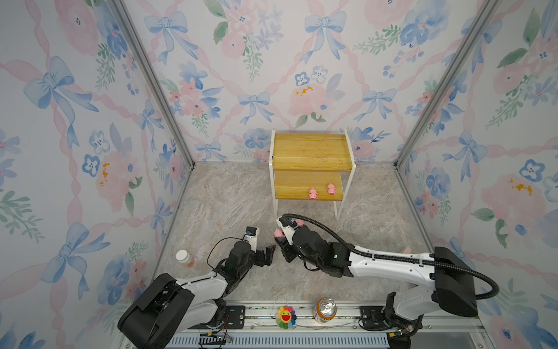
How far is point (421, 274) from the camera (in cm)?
44.4
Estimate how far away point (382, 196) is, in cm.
108.4
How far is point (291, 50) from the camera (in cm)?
83.1
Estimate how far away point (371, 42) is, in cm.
80.1
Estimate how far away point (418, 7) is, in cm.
71.9
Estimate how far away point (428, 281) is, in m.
0.437
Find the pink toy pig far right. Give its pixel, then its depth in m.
(331, 188), 0.884 m
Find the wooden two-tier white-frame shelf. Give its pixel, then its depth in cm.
(305, 166), 75.9 cm
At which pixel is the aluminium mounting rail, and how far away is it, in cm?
(268, 324), 74.7 cm
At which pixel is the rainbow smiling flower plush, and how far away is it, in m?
(286, 316), 0.753 m
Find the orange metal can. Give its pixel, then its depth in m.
(325, 310), 0.673 m
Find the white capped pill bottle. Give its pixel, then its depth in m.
(183, 256), 0.819 m
